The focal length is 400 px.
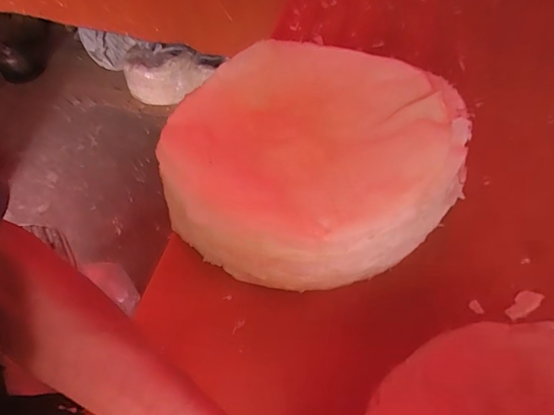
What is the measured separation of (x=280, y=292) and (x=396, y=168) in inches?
7.48

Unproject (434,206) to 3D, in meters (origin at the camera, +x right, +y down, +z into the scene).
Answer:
(0.169, -0.001, 0.433)

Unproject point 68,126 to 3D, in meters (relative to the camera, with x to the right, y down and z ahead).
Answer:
(-0.939, -0.366, 1.787)

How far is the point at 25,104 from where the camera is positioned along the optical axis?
6.447 feet

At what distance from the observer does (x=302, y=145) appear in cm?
51.5

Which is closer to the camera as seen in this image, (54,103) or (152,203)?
(152,203)

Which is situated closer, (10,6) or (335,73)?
(335,73)

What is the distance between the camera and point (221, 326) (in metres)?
0.432

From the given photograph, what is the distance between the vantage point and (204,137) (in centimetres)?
52.0

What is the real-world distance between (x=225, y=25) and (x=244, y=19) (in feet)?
0.232

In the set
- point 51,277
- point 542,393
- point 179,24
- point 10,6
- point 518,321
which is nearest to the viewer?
point 51,277

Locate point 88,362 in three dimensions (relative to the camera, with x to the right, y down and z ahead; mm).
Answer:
(-131, 108, 277)

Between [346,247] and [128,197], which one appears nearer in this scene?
[346,247]

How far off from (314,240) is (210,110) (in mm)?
261

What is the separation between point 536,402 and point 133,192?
4.620 ft

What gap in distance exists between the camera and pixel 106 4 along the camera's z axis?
1.494 m

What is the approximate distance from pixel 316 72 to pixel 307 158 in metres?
0.158

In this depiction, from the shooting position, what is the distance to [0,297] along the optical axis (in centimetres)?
27.4

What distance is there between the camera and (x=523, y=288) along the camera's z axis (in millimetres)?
432

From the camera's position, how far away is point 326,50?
59.2cm

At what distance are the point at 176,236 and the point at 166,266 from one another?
4.2 centimetres

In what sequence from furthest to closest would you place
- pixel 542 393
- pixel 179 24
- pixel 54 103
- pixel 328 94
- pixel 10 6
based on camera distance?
pixel 54 103
pixel 10 6
pixel 179 24
pixel 328 94
pixel 542 393

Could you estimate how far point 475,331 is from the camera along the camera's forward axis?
1.329 ft
